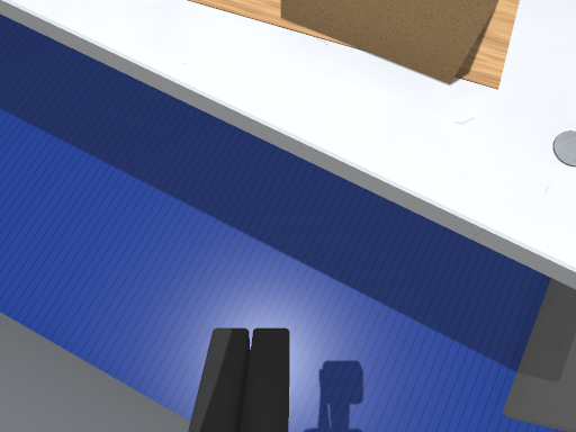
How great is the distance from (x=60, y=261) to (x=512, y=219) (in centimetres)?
101.7

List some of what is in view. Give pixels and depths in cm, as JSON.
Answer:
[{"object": "coin", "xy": [566, 147], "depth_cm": 32.2}]

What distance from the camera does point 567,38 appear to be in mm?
349

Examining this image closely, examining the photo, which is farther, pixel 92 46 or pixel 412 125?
pixel 92 46

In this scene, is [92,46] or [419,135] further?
[92,46]

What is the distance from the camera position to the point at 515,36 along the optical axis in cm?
35.0

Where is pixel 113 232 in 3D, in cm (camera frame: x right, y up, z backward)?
(-39.4, -3.7, -111.0)

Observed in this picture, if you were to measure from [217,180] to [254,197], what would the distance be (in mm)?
97

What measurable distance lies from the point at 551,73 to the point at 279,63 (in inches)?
7.43

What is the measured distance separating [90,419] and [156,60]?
53.7 cm

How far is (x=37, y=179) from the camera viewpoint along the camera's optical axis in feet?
3.76

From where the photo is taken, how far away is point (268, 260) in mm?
1093

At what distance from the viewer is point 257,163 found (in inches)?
45.67

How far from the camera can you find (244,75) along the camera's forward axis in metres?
0.34

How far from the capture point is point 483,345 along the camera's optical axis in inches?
40.98

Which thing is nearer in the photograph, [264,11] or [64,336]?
[264,11]

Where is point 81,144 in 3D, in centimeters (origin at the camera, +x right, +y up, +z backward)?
(-49.1, 17.0, -117.3)

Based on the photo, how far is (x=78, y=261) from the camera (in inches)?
42.92
